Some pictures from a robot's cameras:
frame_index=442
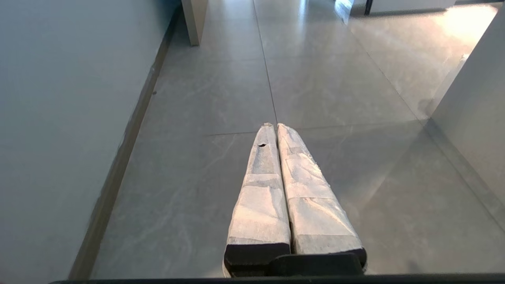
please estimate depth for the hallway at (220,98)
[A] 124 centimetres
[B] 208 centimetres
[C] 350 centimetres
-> A
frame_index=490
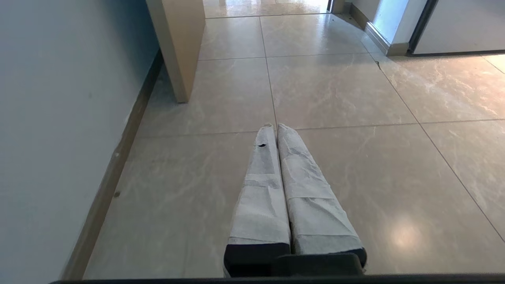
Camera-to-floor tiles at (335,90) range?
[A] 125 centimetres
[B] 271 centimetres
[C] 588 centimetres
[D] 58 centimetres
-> A
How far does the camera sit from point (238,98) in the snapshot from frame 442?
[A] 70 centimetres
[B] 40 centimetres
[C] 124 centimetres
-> C
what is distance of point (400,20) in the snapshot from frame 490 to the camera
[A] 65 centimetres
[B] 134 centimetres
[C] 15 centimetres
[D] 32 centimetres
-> B
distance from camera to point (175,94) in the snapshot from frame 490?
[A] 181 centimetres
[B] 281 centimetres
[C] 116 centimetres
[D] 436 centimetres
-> C
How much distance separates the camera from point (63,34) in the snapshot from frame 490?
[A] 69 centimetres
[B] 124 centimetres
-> A
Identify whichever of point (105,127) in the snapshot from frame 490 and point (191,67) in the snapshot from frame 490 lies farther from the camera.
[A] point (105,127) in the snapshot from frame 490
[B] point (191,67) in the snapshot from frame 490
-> B
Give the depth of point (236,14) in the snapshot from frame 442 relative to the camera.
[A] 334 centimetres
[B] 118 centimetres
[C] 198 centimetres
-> C
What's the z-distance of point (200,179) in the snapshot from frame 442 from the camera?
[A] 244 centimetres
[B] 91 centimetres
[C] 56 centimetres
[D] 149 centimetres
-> B
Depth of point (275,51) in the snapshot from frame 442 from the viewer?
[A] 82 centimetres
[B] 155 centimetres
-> B
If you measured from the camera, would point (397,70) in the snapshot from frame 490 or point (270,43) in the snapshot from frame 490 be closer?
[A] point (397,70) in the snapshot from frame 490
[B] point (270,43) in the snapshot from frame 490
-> A
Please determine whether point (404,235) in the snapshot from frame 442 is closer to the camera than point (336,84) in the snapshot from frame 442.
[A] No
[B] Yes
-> B
